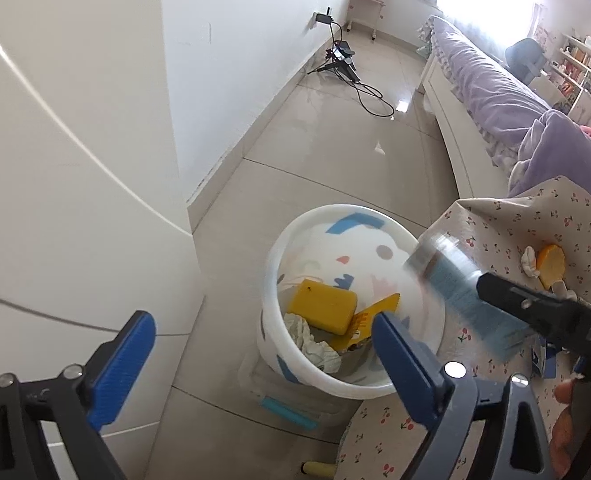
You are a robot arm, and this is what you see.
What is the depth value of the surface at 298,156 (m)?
0.777
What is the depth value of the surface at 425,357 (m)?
0.076
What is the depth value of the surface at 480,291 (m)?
0.138
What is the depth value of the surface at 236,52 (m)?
0.440
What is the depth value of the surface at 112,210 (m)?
0.145
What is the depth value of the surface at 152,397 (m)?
0.304
